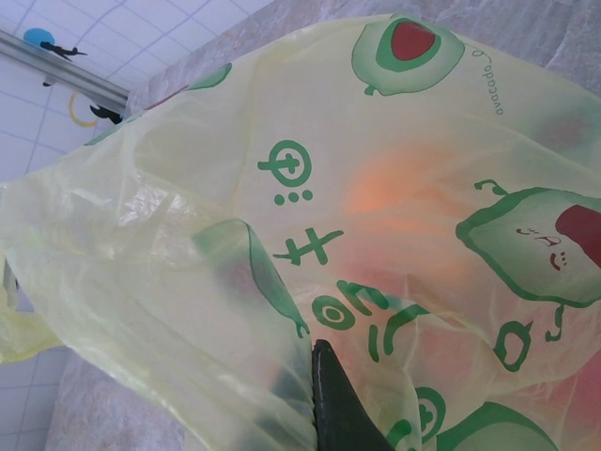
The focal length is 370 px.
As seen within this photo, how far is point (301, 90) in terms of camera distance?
214 mm

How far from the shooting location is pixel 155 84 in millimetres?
668

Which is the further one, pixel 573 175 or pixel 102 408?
pixel 102 408

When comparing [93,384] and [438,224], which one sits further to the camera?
[93,384]

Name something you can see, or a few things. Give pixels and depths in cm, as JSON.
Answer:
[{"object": "printed plastic bag", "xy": [282, 160], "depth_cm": 21.9}]

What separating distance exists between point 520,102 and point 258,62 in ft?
0.496

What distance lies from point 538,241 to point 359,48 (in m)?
0.144

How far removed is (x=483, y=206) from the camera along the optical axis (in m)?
0.210

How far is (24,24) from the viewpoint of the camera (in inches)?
24.06

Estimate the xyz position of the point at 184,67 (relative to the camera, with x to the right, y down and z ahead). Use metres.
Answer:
(-0.195, -0.259, 0.595)

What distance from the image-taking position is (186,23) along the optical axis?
1.828 feet

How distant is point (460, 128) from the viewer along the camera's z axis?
0.700 feet

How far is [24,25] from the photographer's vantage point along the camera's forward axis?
0.614m

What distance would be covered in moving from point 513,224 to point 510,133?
2.04 inches

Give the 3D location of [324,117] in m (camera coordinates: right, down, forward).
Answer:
(0.012, -0.064, 0.217)

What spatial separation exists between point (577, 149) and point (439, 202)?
0.248ft

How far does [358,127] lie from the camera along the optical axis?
21.7 centimetres
